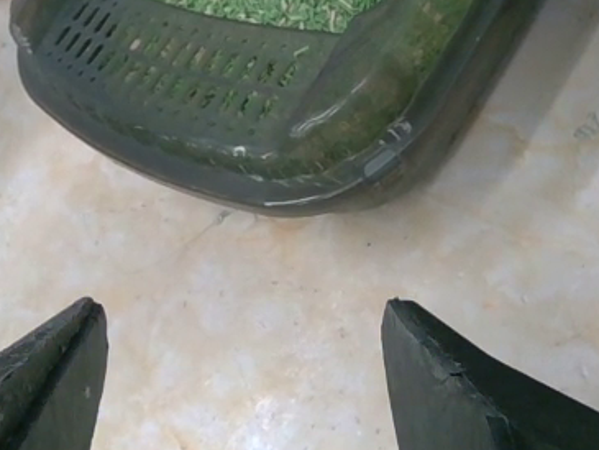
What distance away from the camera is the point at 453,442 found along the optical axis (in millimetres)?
99

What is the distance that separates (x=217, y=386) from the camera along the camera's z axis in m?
0.326

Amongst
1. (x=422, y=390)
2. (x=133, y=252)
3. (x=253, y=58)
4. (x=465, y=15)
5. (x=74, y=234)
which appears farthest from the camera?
(x=74, y=234)

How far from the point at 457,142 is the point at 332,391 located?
11.8 centimetres

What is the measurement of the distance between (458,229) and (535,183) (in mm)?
35

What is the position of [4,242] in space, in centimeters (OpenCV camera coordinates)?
(-18.3, 1.1, 42.9)

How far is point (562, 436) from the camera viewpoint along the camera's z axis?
3.11 inches

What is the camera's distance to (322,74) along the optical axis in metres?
0.247

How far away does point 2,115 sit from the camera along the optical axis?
472 mm

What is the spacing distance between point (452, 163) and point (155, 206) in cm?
16.1

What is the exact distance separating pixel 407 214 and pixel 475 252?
0.034 m

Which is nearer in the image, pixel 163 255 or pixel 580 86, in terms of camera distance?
pixel 580 86

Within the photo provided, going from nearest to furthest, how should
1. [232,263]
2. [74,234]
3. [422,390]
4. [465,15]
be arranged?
[422,390], [465,15], [232,263], [74,234]

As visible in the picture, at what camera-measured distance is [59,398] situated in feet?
0.360

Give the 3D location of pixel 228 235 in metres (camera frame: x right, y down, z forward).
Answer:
(-0.035, 0.005, 0.349)

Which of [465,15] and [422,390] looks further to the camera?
[465,15]

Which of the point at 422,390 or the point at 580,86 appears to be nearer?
the point at 422,390

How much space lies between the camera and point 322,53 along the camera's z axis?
265 mm

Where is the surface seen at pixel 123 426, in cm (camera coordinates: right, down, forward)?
(-8.6, 9.8, 34.3)

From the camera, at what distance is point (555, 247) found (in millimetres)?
275

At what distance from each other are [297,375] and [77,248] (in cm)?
16.1

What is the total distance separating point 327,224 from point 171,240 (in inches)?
3.51

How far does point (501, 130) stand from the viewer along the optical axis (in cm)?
30.0
